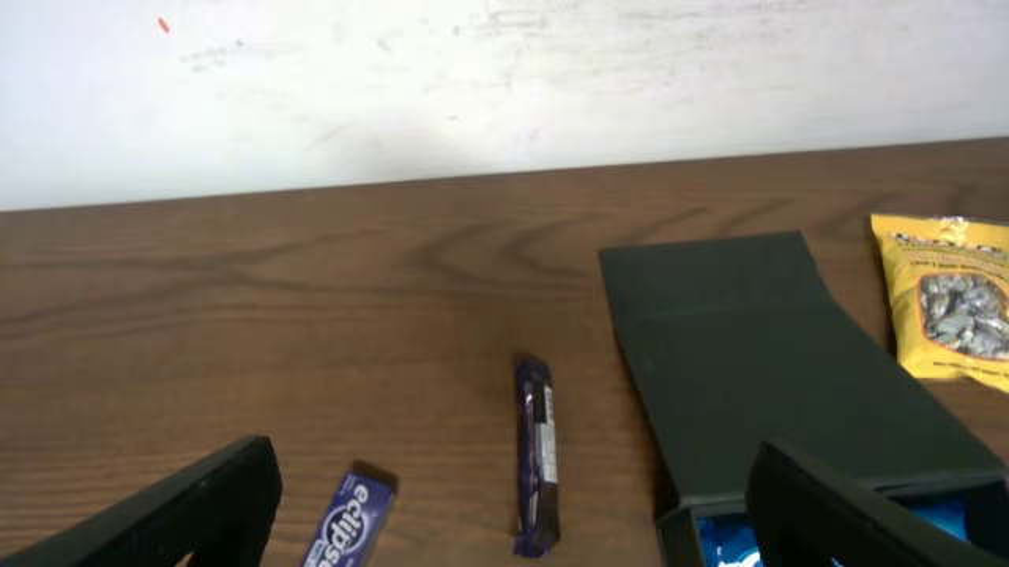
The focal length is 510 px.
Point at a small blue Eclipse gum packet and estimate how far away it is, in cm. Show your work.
Location: (363, 501)
Edges: (326, 516), (374, 539)
Span in pixels = √((374 − 326)² + (539 − 516)²) = 53 px
True span ≈ 3.8 cm
Depth = focal length × true span / span in pixels = 510 × 3.8 / 53 = 36.6 cm
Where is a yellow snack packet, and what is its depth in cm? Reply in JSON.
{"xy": [943, 252], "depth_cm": 44.6}
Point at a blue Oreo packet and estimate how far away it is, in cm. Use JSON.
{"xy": [727, 534], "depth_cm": 32.9}
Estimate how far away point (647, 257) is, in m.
0.487
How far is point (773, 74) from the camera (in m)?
0.506
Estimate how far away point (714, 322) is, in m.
0.445
